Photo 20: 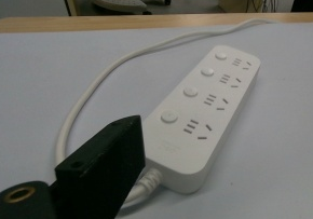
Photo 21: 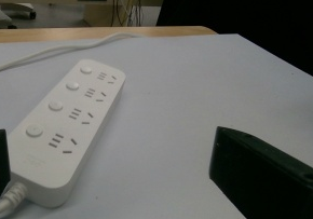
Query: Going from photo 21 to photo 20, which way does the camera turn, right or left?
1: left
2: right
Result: 1
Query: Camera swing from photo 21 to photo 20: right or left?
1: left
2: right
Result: 1
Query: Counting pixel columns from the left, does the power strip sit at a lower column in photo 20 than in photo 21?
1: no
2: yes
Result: 1
